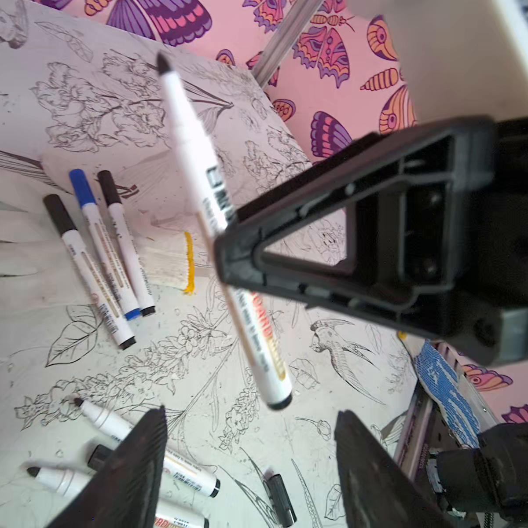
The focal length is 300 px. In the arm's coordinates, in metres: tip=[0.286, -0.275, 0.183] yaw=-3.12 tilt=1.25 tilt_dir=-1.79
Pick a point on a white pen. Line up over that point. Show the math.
White pen: at (104, 301)
Spot straight below the gripper: (106, 478)
Gap right in the image ~ -0.041 m
Gap up in the image ~ 0.108 m
Image right, in the arm's axes = (cos(yaw), sin(yaw)) = (cos(-3.12), sin(-3.12)) = (-1.000, -0.022)
Image up, in the arm's axes = (-sin(yaw), cos(yaw)) = (0.022, -1.000)
Move = gap right * image right + gap up * image up = -0.041 * (-1.000, -0.022) + 0.108 * (0.022, -1.000) = (0.043, -0.107) m
New position = tip + move = (0.286, -0.275) + (0.043, -0.107) = (0.329, -0.382) m
Length of the move = sqrt(0.043**2 + (-0.107)**2) = 0.115 m
Lined up already (within 0.02 m)? 0.115 >= 0.02, so no
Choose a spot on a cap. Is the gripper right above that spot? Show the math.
Cap: at (83, 193)
Spot straight below the gripper: (106, 478)
Gap right in the image ~ -0.087 m
Gap up in the image ~ 0.192 m
Image right, in the arm's axes = (cos(yaw), sin(yaw)) = (cos(-3.12), sin(-3.12)) = (-1.000, -0.022)
Image up, in the arm's axes = (-sin(yaw), cos(yaw)) = (0.022, -1.000)
Move = gap right * image right + gap up * image up = -0.087 * (-1.000, -0.022) + 0.192 * (0.022, -1.000) = (0.091, -0.190) m
New position = tip + move = (0.286, -0.275) + (0.091, -0.190) = (0.377, -0.465) m
Length of the move = sqrt(0.091**2 + (-0.190)**2) = 0.211 m
Lined up (within 0.02 m)? 0.211 >= 0.02, so no
